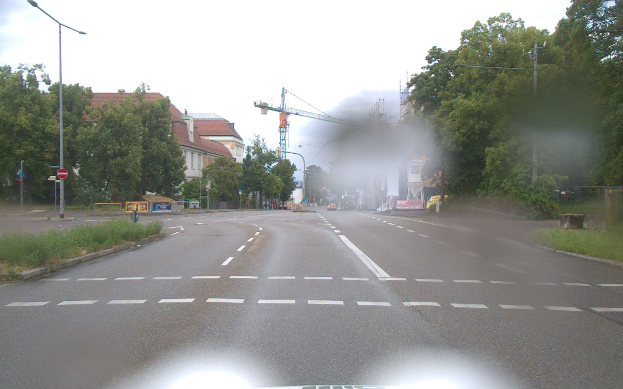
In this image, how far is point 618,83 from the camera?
1934 cm

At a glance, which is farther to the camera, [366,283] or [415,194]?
[415,194]

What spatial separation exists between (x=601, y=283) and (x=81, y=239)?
39.7 ft

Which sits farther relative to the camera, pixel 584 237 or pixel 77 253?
pixel 584 237

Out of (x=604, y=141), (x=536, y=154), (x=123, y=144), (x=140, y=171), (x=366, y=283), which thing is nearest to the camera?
(x=366, y=283)

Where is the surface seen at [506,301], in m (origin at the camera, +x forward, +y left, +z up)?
(7.81, -2.83, -1.57)

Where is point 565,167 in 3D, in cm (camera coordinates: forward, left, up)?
(4085, -1941, 178)

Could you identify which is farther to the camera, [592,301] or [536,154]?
[536,154]

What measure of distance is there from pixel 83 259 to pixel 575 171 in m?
44.2

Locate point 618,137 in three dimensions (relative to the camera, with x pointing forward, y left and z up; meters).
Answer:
(19.41, -11.19, 1.91)

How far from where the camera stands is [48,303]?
293 inches

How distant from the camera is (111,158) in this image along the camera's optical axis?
50919 millimetres

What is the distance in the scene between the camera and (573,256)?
14627 millimetres

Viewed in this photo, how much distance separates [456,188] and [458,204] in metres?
2.04

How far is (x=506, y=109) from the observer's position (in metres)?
36.8

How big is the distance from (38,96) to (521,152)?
4296 cm

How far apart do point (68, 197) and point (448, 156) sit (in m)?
42.6

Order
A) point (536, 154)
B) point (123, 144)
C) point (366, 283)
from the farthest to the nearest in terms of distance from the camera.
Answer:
1. point (123, 144)
2. point (536, 154)
3. point (366, 283)

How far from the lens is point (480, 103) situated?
37.8 meters

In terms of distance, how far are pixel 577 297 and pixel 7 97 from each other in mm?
53184

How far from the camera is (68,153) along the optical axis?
5218cm

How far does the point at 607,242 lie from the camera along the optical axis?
14.5 meters

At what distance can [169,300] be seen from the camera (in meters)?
7.42
